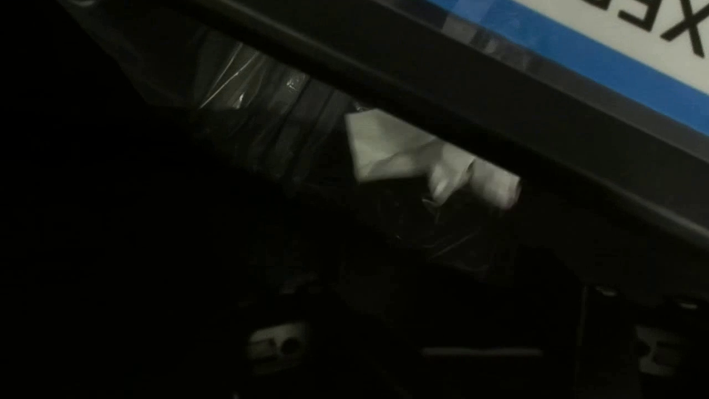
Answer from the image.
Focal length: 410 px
Which one's further back, the point at (330, 155) or the point at (553, 116)?
(a) the point at (330, 155) (b) the point at (553, 116)
(a) the point at (330, 155)
camera distance: the point at (404, 194) less than the point at (380, 53)?
(a) Yes (b) No
(b) No
Less than 200 mm from the camera: is that where the point at (532, 32) is?
(a) Yes (b) No
(a) Yes
depth from camera for the point at (659, 347)
(a) 41 mm (b) 88 mm (c) 20 mm
(b) 88 mm
Estimate the camera's range to the point at (410, 190).
(a) 238 mm (b) 1991 mm (c) 484 mm (d) 981 mm
(c) 484 mm
Can you measure the point at (380, 53) to the point at (330, 155)?
(a) 380 mm (b) 197 mm
(a) 380 mm
